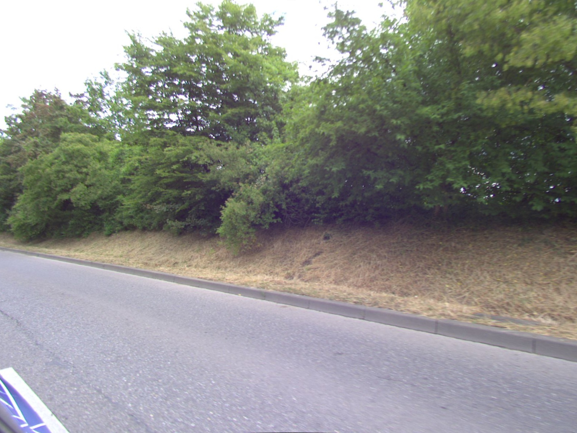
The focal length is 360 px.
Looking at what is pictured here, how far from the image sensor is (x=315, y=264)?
8212 millimetres

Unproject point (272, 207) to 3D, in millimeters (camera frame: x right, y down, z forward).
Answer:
(-415, -223, 9456)

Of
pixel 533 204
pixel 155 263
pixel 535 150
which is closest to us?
pixel 535 150

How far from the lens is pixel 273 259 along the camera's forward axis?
9.18 metres

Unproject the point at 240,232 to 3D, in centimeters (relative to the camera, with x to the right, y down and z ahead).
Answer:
(-127, 42, 961)

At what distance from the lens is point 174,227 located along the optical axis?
539 inches

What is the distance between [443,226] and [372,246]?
5.09 feet

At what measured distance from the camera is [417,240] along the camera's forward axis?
7548 mm

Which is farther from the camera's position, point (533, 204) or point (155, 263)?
point (155, 263)

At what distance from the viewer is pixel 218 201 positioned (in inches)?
508

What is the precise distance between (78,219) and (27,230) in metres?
6.62

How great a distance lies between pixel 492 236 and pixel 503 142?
1778 millimetres

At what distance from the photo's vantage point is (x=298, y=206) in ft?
32.7

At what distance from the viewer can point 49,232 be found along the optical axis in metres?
22.8

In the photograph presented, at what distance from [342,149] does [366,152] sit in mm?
986

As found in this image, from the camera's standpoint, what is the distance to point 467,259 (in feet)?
21.3

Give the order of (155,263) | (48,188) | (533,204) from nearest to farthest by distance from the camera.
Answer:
1. (533,204)
2. (155,263)
3. (48,188)

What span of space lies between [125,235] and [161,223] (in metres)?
3.07

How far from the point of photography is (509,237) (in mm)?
6660

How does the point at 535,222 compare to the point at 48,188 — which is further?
the point at 48,188

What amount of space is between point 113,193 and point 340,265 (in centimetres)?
1339

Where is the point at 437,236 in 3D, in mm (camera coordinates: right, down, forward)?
(3109, 409, 7448)

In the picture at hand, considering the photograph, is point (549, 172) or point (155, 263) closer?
point (549, 172)
